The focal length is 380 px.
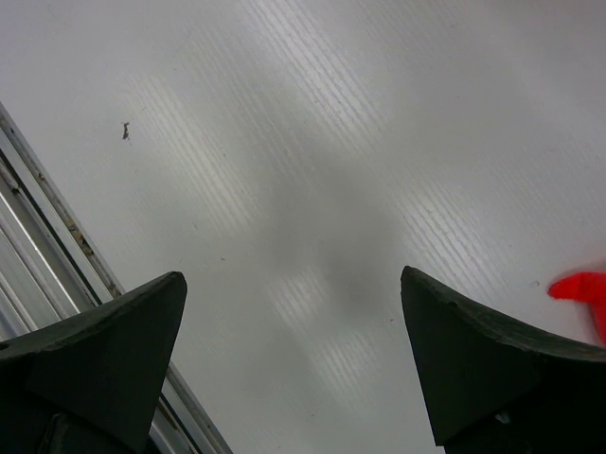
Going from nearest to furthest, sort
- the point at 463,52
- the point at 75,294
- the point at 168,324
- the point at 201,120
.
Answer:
the point at 168,324 → the point at 463,52 → the point at 201,120 → the point at 75,294

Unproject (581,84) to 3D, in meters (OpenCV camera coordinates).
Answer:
(0.161, -0.085, 0.216)

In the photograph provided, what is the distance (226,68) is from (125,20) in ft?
0.272

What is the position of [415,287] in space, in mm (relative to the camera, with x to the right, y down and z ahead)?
(38, 20, 128)

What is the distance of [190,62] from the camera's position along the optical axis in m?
0.252

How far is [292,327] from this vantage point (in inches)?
10.02

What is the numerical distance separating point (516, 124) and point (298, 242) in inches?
5.98

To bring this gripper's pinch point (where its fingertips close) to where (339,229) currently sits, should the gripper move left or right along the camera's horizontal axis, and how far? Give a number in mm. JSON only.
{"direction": "right", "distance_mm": 28}

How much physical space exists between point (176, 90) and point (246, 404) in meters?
0.225

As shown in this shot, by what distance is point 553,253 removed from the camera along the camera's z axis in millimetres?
224

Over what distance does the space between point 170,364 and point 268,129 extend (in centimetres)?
18.3

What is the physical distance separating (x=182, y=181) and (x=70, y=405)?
0.200 metres

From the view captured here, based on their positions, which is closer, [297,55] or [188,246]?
[297,55]

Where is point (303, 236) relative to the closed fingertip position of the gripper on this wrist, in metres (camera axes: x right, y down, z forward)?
(0.004, -0.015, 0.099)

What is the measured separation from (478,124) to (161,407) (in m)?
0.297

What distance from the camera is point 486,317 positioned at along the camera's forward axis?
92 millimetres

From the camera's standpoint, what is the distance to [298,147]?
0.803 feet

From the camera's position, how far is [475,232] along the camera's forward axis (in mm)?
231

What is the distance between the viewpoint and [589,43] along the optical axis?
213 millimetres

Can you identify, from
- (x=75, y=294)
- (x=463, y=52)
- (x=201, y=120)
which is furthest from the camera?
(x=75, y=294)

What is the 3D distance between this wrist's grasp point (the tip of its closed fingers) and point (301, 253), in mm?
101

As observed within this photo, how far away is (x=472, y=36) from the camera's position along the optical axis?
223 mm

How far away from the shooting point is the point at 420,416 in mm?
245

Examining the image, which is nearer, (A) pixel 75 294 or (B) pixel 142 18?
(B) pixel 142 18

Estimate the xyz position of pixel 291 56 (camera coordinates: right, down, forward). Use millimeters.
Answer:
(-9, -113, 241)

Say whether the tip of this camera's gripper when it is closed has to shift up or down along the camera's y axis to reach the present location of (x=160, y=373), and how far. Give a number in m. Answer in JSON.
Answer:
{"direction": "down", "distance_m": 0.028}

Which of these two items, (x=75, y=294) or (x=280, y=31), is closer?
(x=280, y=31)
